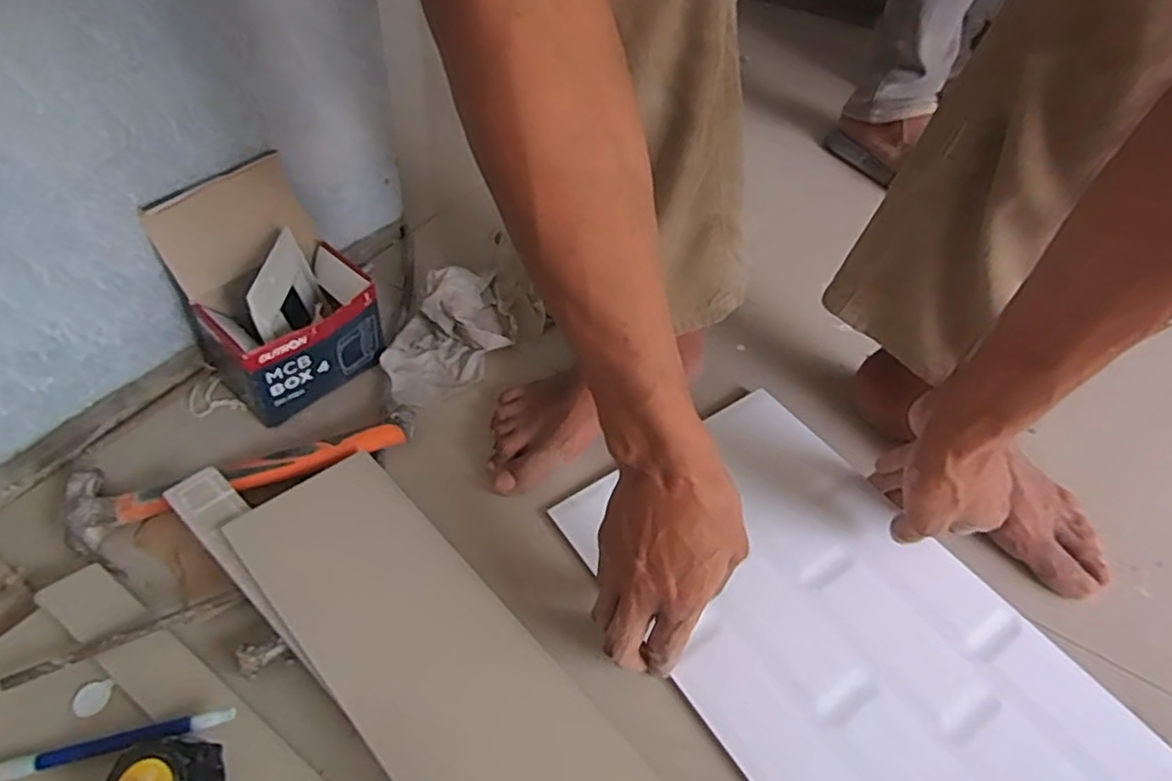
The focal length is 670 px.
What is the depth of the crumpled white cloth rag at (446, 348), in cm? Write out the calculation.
Endpoints: (379, 362), (508, 315)
Real size: about 13.6 cm
Apparent size = sqrt((508 - 379)^2 + (362 - 315)^2) = 137 px
Distance = focal length * real size / apparent size = 670 * 13.6 / 137 = 66.5 cm
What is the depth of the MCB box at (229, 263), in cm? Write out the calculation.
Endpoints: (202, 182), (334, 391)
Real size: about 21.9 cm
Apparent size = sqrt((334 - 202)^2 + (391 - 182)^2) = 247 px
Distance = focal length * real size / apparent size = 670 * 21.9 / 247 = 59.4 cm
